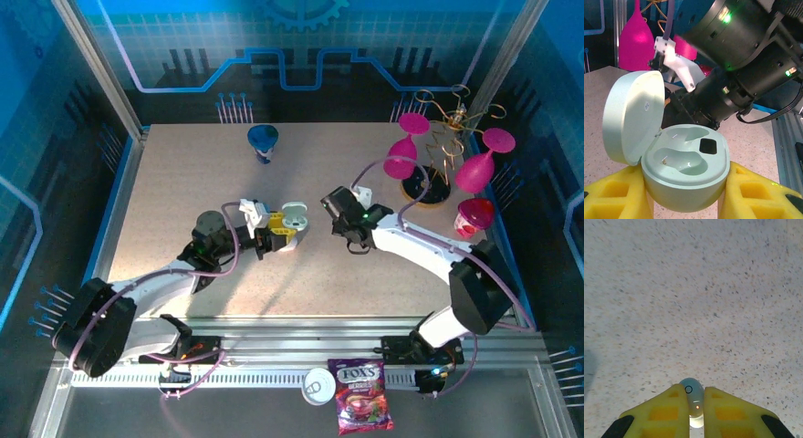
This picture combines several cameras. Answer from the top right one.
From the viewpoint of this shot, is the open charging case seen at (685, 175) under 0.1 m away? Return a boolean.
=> True
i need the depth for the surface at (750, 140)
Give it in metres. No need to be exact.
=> Approx. 0.49 m.
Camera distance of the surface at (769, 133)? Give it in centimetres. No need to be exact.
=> Approx. 53 cm.
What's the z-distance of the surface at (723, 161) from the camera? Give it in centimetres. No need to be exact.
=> Approx. 8 cm.
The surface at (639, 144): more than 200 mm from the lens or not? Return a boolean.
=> False
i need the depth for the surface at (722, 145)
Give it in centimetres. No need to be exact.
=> Approx. 9 cm.
